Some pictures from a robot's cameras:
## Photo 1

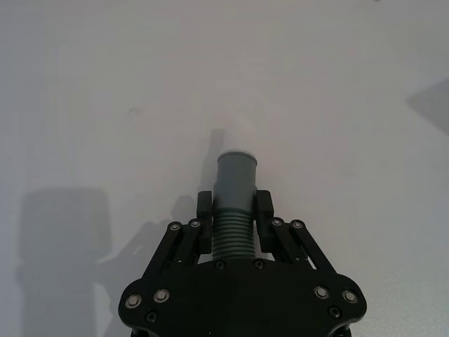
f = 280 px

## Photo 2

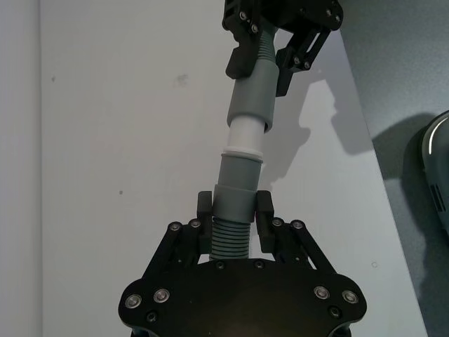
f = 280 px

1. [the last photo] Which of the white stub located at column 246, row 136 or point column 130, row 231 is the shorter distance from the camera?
The white stub located at column 246, row 136.
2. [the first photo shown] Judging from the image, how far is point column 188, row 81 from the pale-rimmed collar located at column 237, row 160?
98 millimeters.
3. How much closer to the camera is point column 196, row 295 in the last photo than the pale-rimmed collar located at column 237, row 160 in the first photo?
66 millimeters.
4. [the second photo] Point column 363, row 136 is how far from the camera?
267 millimeters.
